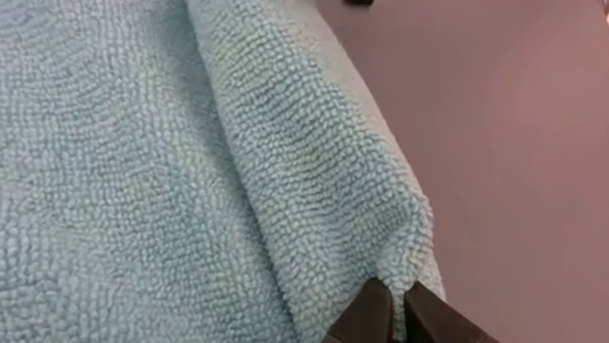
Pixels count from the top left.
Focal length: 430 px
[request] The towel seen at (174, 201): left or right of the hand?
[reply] Pretty sure it's left.
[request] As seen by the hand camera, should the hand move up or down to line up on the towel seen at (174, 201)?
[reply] Up, as the camera sees it.
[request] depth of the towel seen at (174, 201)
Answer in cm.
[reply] Estimated at 11.8cm.
